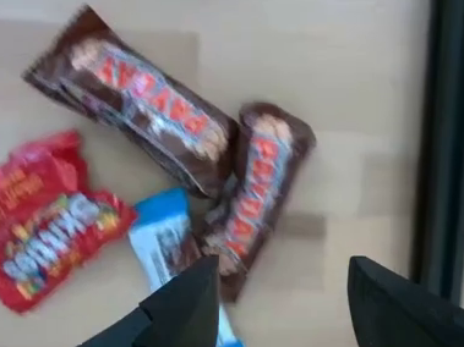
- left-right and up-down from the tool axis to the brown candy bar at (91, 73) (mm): 83 to the left / 51 up
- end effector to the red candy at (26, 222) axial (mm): 73
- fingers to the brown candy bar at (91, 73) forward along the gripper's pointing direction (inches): 3
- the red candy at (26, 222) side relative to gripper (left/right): left
